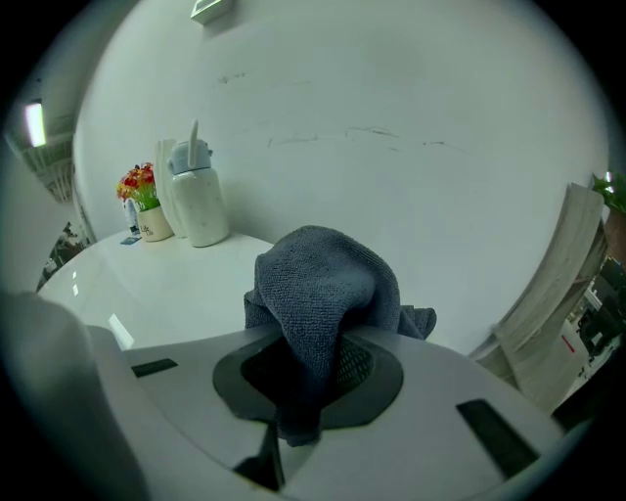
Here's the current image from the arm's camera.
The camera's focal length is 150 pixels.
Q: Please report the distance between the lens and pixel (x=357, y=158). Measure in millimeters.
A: 214 mm
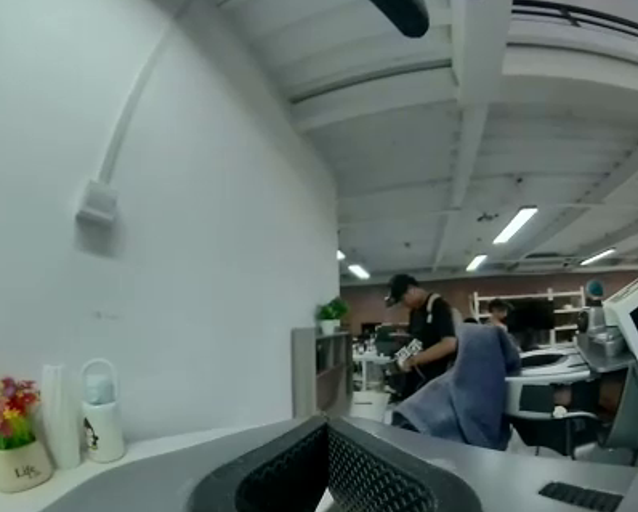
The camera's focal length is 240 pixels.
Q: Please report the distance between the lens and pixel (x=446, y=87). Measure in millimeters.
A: 1311 mm
